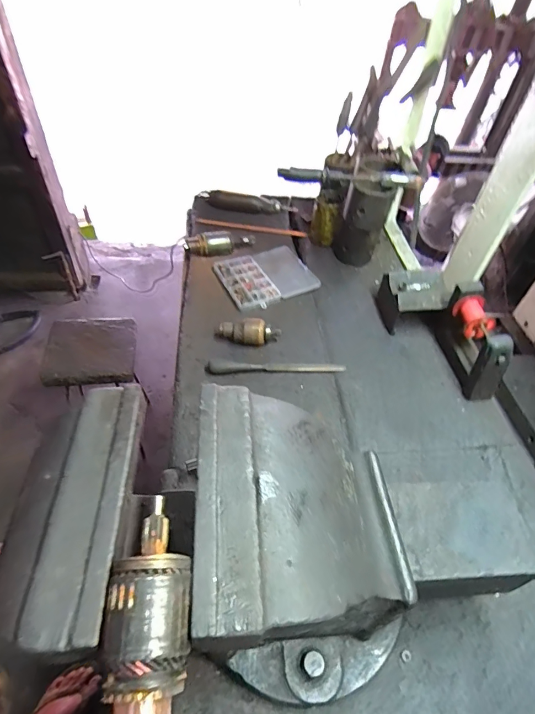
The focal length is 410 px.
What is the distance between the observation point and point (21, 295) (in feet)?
6.569

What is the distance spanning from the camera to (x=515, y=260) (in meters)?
2.234

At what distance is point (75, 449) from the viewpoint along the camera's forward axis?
327 mm

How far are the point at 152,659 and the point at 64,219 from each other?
1.970m

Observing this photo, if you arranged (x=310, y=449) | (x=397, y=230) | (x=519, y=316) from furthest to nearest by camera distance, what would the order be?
(x=519, y=316) → (x=397, y=230) → (x=310, y=449)

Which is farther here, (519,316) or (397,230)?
(519,316)

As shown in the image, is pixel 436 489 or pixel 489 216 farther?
pixel 489 216

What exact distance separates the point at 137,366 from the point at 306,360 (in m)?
1.166

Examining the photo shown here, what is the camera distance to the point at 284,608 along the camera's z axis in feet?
0.893

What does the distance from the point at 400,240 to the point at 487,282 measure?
163.0cm

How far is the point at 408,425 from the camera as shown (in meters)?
0.705

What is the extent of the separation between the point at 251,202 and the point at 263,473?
0.991 m

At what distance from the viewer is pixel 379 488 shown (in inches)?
16.28

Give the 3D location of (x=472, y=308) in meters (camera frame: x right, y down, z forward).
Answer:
(0.369, -0.087, 0.732)

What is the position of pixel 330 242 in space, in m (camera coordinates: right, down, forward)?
(0.160, -0.293, 1.046)

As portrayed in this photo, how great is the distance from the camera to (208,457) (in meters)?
0.330

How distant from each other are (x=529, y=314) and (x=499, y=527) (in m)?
0.989

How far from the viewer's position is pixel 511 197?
0.859 m

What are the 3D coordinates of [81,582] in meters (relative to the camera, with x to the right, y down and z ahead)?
(-0.120, 0.146, 0.263)

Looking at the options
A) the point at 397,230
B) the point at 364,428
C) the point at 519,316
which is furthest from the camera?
the point at 519,316

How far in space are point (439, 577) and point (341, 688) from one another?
163 mm

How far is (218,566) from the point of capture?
276mm

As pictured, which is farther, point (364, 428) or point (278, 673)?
point (364, 428)
